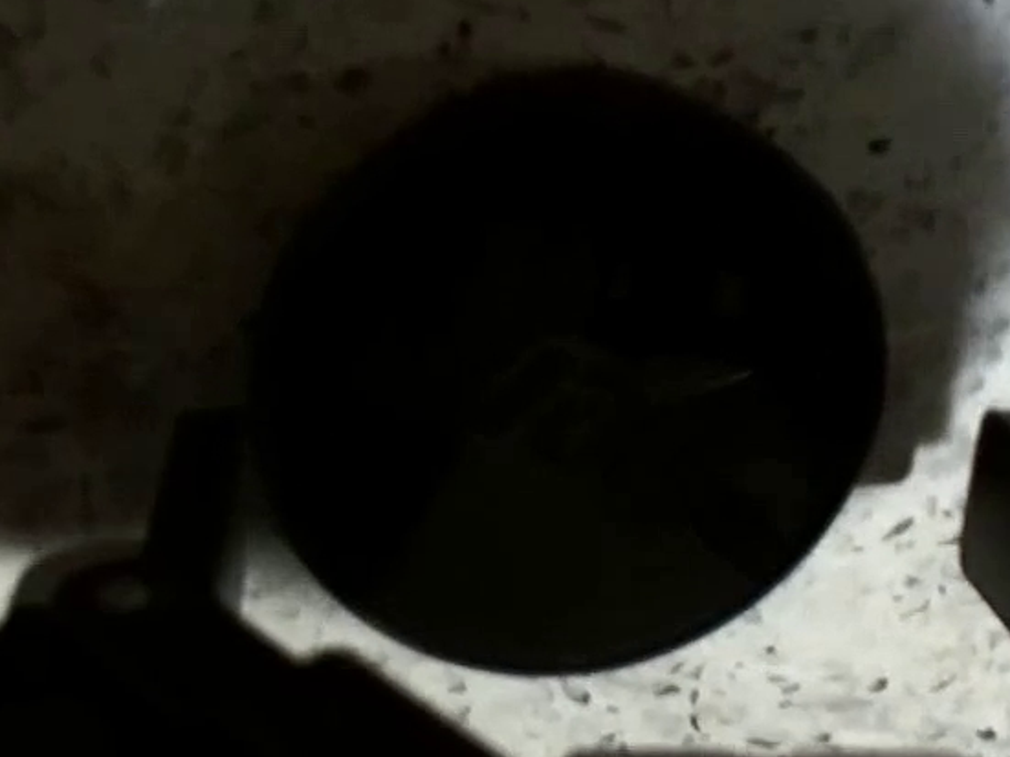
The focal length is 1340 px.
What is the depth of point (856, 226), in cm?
16.4
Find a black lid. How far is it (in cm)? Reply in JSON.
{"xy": [558, 376], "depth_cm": 15.7}
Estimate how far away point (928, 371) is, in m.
0.172
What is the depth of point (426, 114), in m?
0.154
